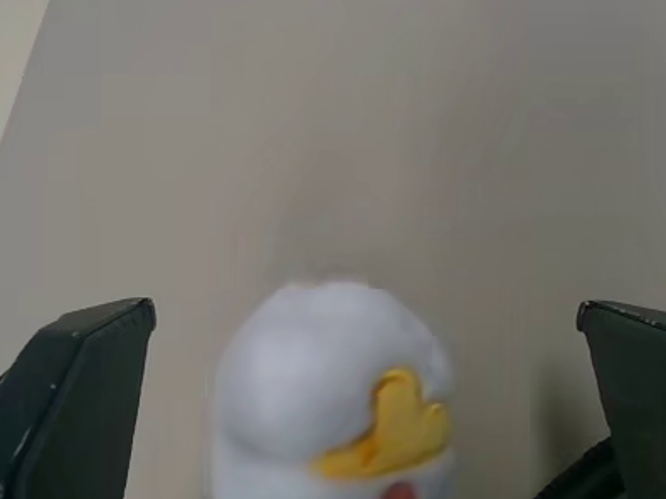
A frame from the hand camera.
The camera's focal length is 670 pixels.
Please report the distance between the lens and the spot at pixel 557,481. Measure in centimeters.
10.5 cm or so.

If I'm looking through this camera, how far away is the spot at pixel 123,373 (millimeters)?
85 mm.

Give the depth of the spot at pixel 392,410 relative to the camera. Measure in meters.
Depth: 0.107 m.

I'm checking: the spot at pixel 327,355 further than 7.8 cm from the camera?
yes

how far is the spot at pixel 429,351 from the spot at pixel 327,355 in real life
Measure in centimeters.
Around 2.2 cm.

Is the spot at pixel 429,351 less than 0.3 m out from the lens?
yes

